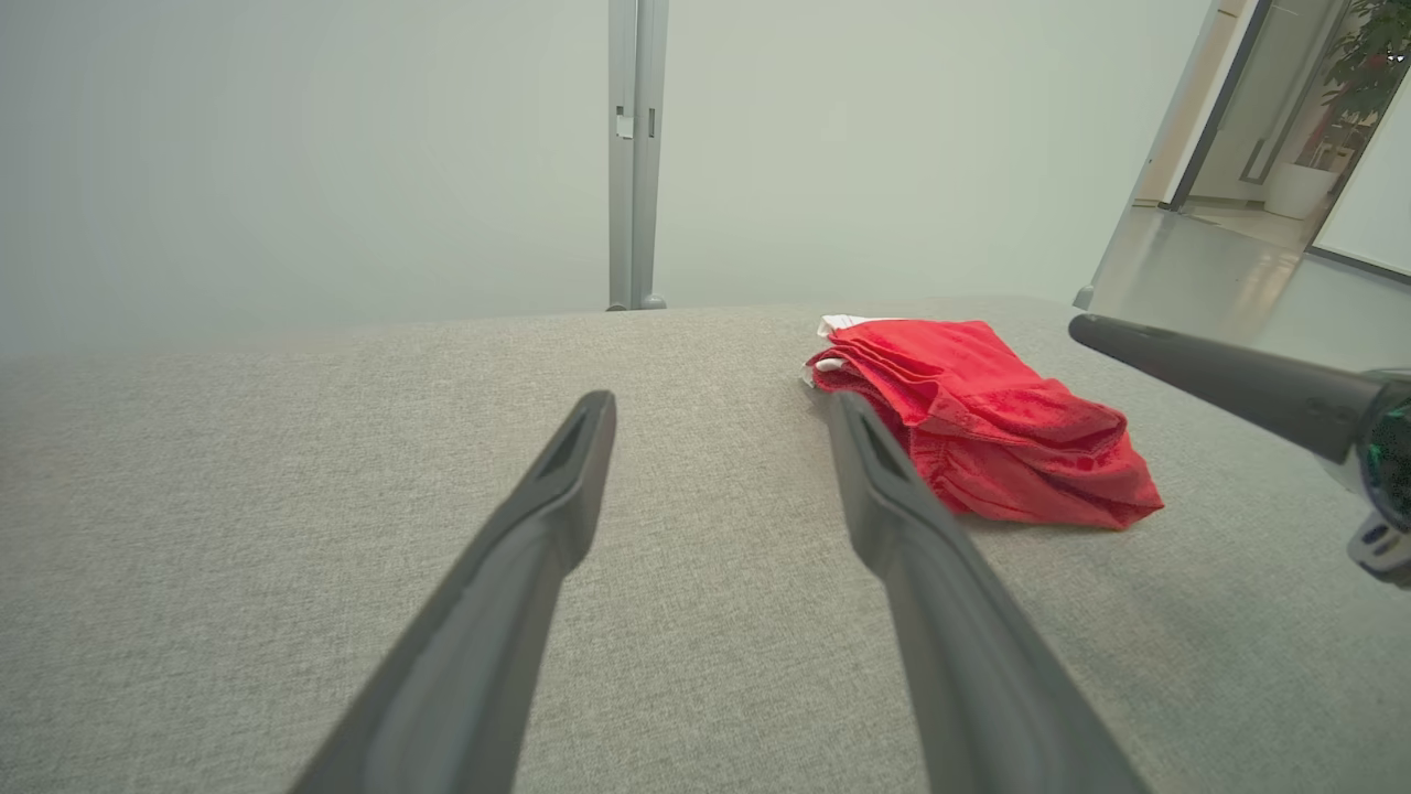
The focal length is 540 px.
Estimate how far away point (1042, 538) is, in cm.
27.2
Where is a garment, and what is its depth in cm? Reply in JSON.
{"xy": [1021, 453], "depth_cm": 25.0}
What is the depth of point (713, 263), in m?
0.832
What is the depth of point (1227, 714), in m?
0.211
